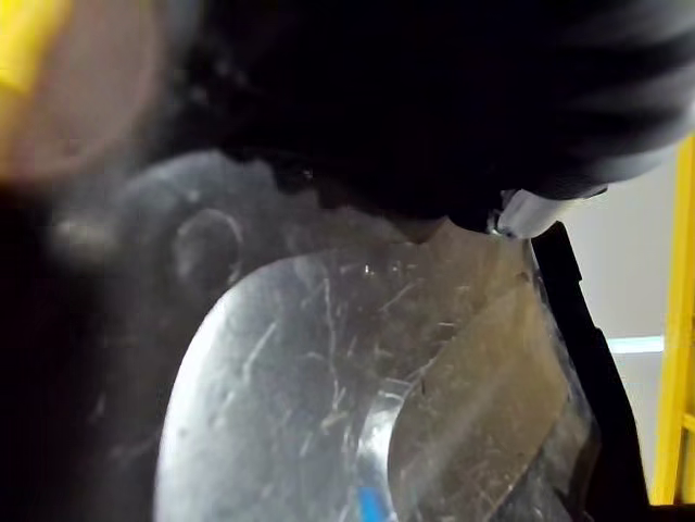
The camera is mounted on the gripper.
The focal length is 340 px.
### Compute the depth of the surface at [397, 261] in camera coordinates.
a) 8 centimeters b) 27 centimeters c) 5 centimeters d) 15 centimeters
a

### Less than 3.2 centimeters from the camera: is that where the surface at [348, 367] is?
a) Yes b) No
b

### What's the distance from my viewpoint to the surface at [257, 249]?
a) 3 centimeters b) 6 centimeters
b

